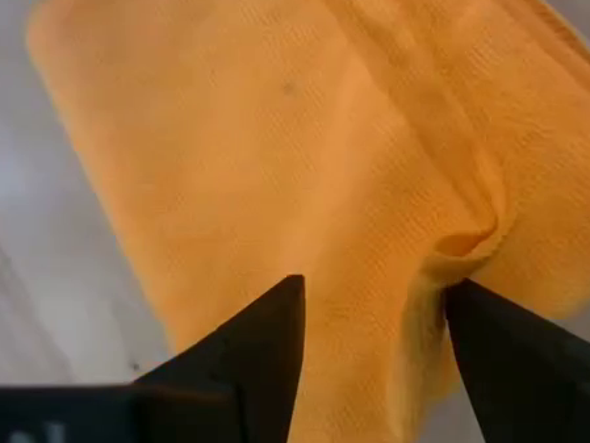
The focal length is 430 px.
Distance of point (346, 23) from the lens?
(A) 280 mm
(B) 143 mm
(C) 73 mm
Answer: (B) 143 mm
Estimate how far from the lens point (461, 249) is.
(A) 118 mm
(B) 209 mm
Answer: (A) 118 mm
What's the distance from my viewpoint to point (323, 155)?
(A) 285 mm
(B) 143 mm
(C) 570 mm
(D) 1138 mm
Answer: (B) 143 mm
Is point (5, 5) at a shallower depth than point (247, 341)?
(A) Yes
(B) No
Answer: (B) No
Point (205, 59) is how far from point (5, 5)?
(A) 135 mm
(B) 202 mm
Answer: (A) 135 mm
From the camera's point of view, which is nearer: point (205, 59) or point (544, 368)?
(A) point (205, 59)
(B) point (544, 368)
Answer: (B) point (544, 368)
Please compute the straight-line distance between point (346, 23) and point (544, 368).
(A) 69 mm
(B) 123 mm
(C) 39 mm
Answer: (B) 123 mm
